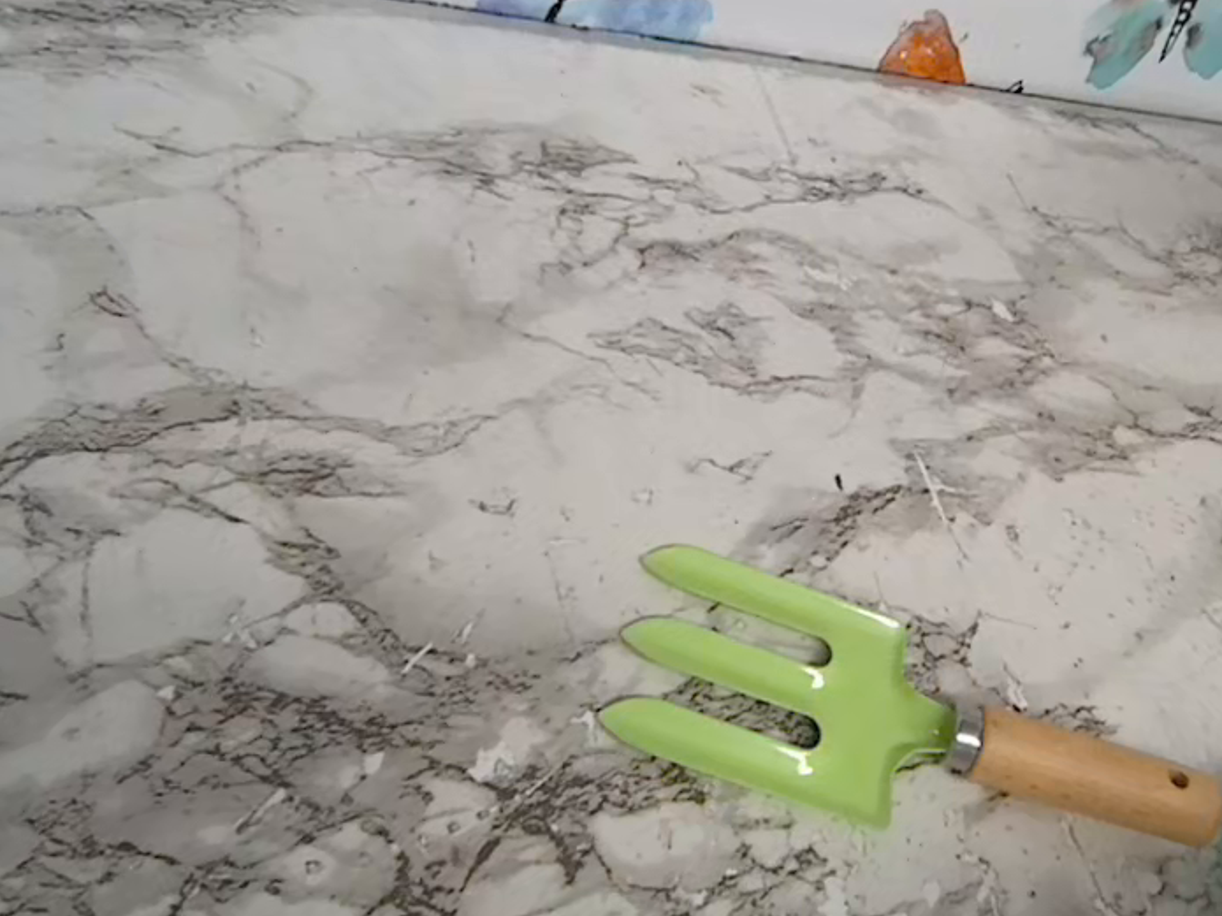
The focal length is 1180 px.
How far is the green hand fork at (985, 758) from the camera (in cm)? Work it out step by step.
Actual span ≈ 18.9 cm
Edge pixels: (623, 634), (1214, 837)
Apparent span = sqrt((1214 - 623)^2 + (837 - 634)^2) = 625 px
Depth = focal length * actual span / apparent span = 1180 * 18.9 / 625 = 35.7 cm
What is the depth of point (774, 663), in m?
0.360
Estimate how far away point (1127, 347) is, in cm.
53.7
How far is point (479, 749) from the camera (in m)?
0.318
